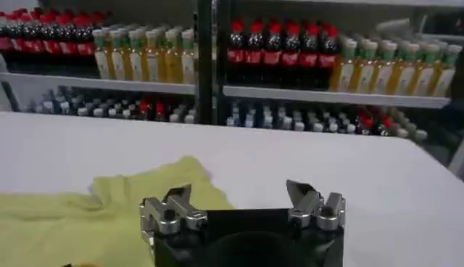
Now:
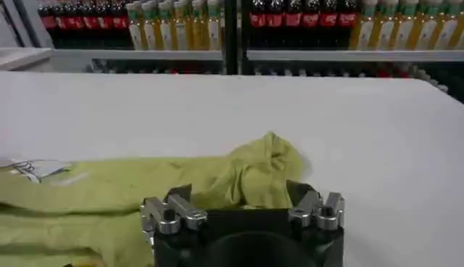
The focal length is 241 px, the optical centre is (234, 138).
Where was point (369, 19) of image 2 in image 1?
[349, 61]
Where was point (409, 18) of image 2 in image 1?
[388, 63]
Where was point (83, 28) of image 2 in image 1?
[43, 53]
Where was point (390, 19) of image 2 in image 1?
[369, 63]
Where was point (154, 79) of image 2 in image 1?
[102, 125]
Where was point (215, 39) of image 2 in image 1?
[189, 73]
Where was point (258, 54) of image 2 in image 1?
[235, 90]
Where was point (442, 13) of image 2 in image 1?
[419, 60]
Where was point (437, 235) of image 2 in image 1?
out of view
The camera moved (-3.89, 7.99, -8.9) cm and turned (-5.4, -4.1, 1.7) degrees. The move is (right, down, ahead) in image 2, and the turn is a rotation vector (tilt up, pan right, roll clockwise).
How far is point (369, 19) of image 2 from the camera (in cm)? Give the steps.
In image 1: (349, 61)
Lens distortion: small
Without the rotation = (349, 61) rotated by (5.4, 4.1, -1.7) degrees = (373, 28)
Disparity in y = 28 - 19 = 9 px, too small to triangulate
Depth by eye ~ 93.0 cm
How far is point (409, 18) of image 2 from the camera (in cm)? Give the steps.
In image 1: (388, 63)
Lens distortion: small
Without the rotation = (388, 63) rotated by (5.4, 4.1, -1.7) degrees = (417, 27)
Disparity in y = 27 - 18 = 9 px, too small to triangulate
Depth by eye ~ 91.0 cm
